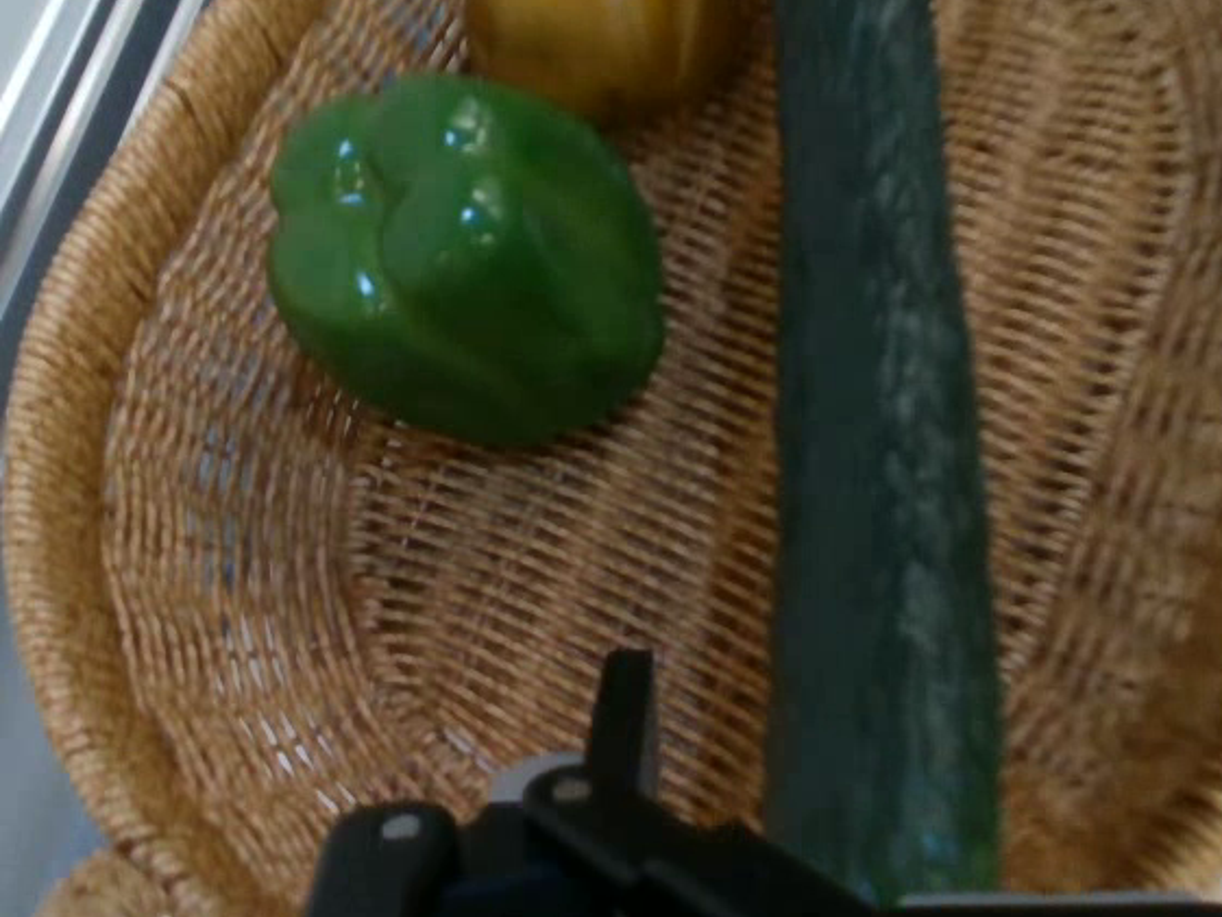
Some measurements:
- Give me the direct distance from the woven wicker basket near (x=286, y=656) to the yellow pepper near (x=600, y=14).
- That's roughly 167 millimeters.
- Along the viewing direction, how far away is the woven wicker basket?
- Close to 307 millimeters.
- Would a ruler show the green bell pepper near (x=469, y=262) as wider than 51 millimeters?
- Yes
- how far is the green bell pepper near (x=469, y=262) from the long dark green cucumber near (x=885, y=482) in real life
- My estimate is 92 millimeters.
